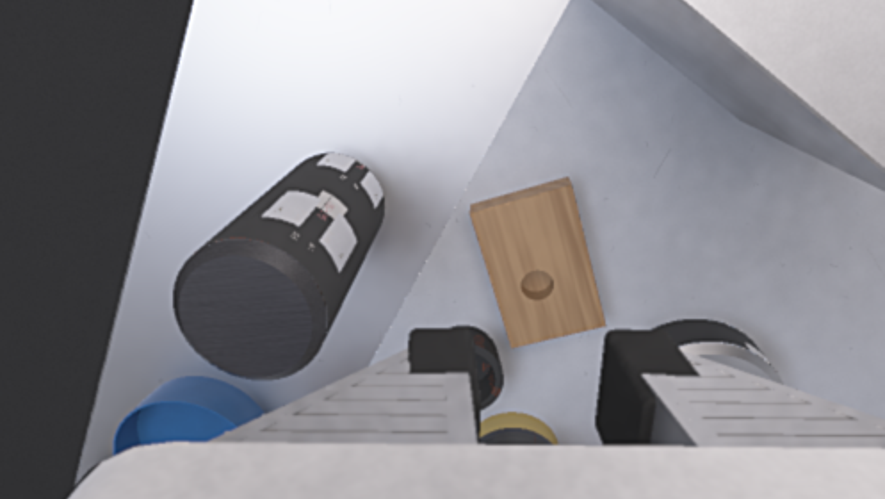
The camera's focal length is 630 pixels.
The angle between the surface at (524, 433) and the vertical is 1°.
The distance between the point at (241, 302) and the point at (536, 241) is 16cm.
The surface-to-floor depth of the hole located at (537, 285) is 1cm.
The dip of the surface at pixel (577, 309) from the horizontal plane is 0°.
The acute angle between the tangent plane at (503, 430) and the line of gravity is 1°.
